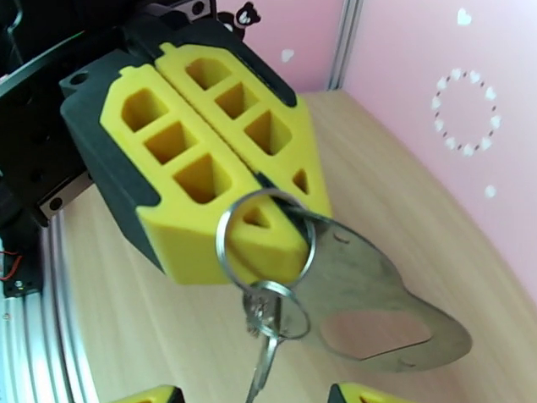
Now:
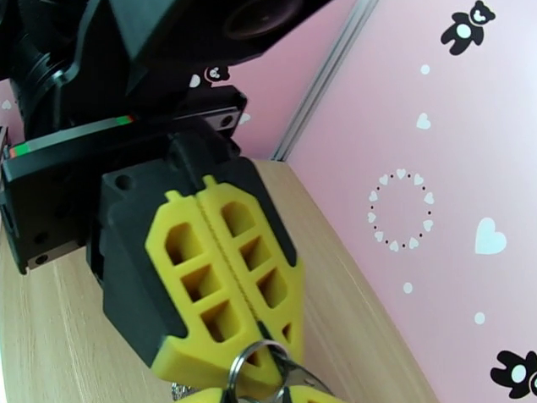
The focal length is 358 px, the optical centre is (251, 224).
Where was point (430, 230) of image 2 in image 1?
[499, 126]
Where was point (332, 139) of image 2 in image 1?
[381, 54]
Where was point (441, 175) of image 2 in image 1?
[496, 67]
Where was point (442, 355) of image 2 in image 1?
[536, 259]
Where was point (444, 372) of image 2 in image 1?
out of view
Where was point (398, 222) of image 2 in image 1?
[466, 124]
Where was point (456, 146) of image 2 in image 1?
[502, 35]
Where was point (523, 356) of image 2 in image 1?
out of view
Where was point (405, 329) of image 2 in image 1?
[496, 237]
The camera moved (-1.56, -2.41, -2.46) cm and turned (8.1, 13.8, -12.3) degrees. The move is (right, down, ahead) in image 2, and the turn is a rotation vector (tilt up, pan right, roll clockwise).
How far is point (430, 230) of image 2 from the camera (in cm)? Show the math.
Same point in image 1: (499, 126)
Lens distortion: too large to triangulate
Depth: about 63.4 cm
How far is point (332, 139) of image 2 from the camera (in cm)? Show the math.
Same point in image 1: (381, 54)
Lens distortion: too large to triangulate
Depth: about 86.5 cm
